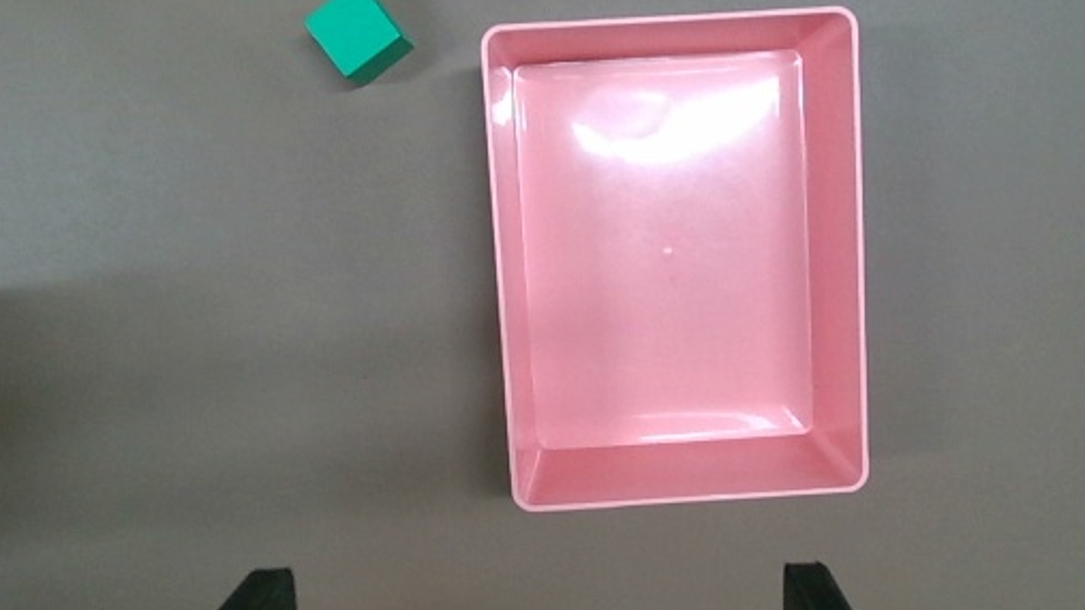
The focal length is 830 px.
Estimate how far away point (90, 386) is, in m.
0.65
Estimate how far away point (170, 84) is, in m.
0.62
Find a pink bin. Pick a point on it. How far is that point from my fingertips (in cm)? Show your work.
Where the fingertips would meet: at (541, 576), depth ~ 16.4 cm
Pink bin: at (677, 262), depth ~ 64.0 cm
Ahead = object depth - fingertip depth = 64.0 - 16.4 = 47.6 cm
Right of the fingertips ~ 7.4 cm
Down from the fingertips ~ -7.0 cm
Straight-line distance = sqrt(ahead**2 + right**2 + down**2) = sqrt(47.6**2 + 7.4**2 + (-7.0)**2) = 48.7 cm
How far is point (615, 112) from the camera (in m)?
0.63
